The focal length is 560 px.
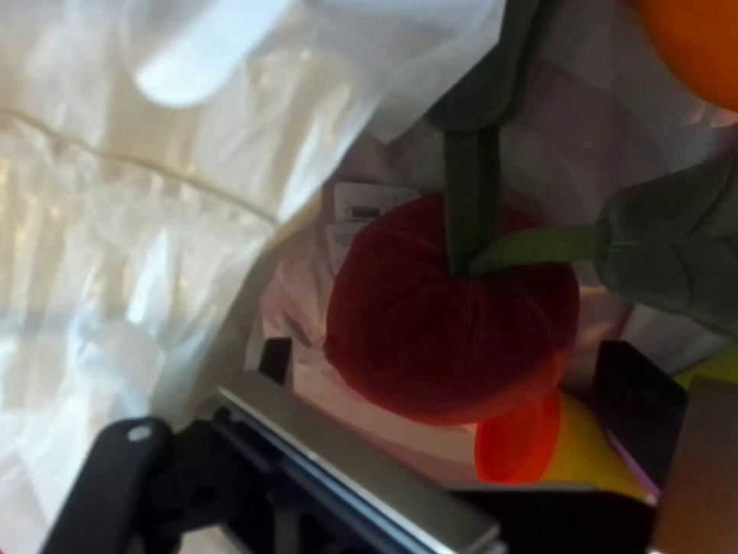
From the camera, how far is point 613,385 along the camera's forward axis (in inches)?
6.10

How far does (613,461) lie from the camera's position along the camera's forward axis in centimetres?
22.8

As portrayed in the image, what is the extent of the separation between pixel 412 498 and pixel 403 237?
11.5cm

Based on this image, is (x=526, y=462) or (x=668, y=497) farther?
(x=526, y=462)

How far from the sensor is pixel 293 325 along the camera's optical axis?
0.259 meters

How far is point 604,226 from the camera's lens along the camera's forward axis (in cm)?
16.6

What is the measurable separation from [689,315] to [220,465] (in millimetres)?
135

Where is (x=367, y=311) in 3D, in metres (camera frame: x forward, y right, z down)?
(0.183, -0.001, 0.011)

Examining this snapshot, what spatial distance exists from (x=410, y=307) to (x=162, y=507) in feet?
0.349

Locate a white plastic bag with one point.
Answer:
(75, 253)

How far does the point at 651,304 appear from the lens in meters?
0.167

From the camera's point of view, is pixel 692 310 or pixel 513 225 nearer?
pixel 692 310

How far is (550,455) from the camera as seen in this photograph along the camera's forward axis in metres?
0.218

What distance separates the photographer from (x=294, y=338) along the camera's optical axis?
0.263 m

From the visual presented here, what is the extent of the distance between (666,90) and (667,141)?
1.6 centimetres

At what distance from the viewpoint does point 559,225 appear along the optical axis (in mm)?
202

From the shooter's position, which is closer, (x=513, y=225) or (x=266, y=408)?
(x=266, y=408)

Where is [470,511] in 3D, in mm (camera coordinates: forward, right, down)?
(75, 13, 31)

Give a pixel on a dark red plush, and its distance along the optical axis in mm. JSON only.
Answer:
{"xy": [452, 339], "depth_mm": 174}
